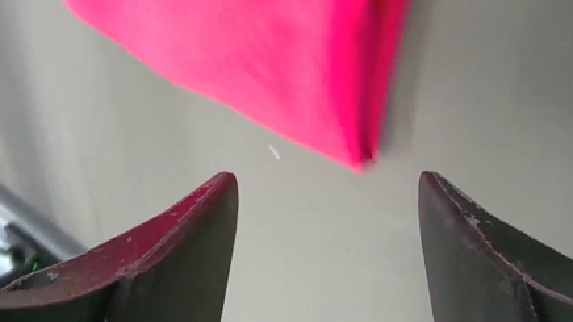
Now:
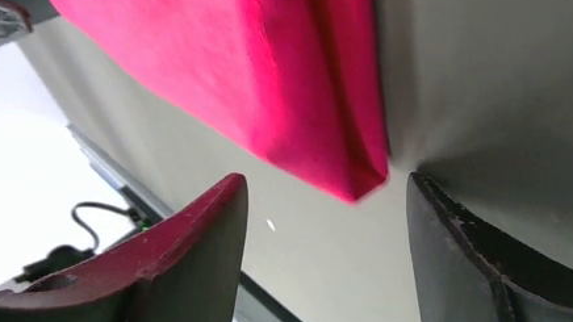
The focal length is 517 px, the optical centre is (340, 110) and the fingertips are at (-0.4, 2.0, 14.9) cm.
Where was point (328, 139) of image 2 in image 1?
[353, 119]
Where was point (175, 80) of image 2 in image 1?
[225, 76]
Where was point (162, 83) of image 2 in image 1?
[204, 79]
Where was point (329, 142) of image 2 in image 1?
[353, 121]
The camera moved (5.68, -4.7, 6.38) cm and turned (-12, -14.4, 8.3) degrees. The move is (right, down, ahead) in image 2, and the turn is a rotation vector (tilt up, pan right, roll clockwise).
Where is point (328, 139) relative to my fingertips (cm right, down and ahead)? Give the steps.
Same point in image 1: (353, 119)
Lens distortion: small
Without the rotation = (353, 119) rotated by (12, 14.4, -8.3) degrees = (481, -5)
Parallax in x = 481 - 328 = 153 px
Pixels from centre = 481 - 340 = 141 px
Depth = (focal length * move right - pixels from centre * move ahead) / parallax = (517 * 5.68 - 141 * 6.38) / 153 = (2936.56 - 899.58) / 153 = 2036.98 / 153 = 13.3 cm
Right of the camera = (x - centre x) * depth / focal length = (328 - 340) * 13.3 / 517 = -0.3 cm
Down from the camera = (y - centre y) * depth / focal length = (139 - 110) * 13.3 / 517 = 0.7 cm
From the fingertips = (right, down, depth) - fingertips = (-0.3, 0.7, 13.3) - (-0.4, 2.0, 14.9) = (0.1, -1.3, -1.6) cm
Would the fingertips close on that exact spot? no
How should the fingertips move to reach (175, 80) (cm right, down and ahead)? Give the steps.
Same point in image 1: (225, 76)
Lens distortion: small
Without the rotation = (225, 76) rotated by (12, 14.4, -8.3) degrees = (344, -26)
Parallax in x = 344 - 175 = 169 px
Pixels from centre = 344 - 340 = 4 px
Depth = (focal length * move right - pixels from centre * move ahead) / parallax = (517 * 5.68 - 4 * 6.38) / 169 = (2936.56 - 25.52) / 169 = 2911.04 / 169 = 17.2 cm
Right of the camera = (x - centre x) * depth / focal length = (175 - 340) * 17.2 / 517 = -5.5 cm
Down from the camera = (y - centre y) * depth / focal length = (80 - 110) * 17.2 / 517 = -1.0 cm
From the fingertips = (right, down, depth) - fingertips = (-5.5, -1.0, 17.2) - (-0.4, 2.0, 14.9) = (-5.1, -3.0, 2.3) cm
Would the fingertips close on that exact spot? no
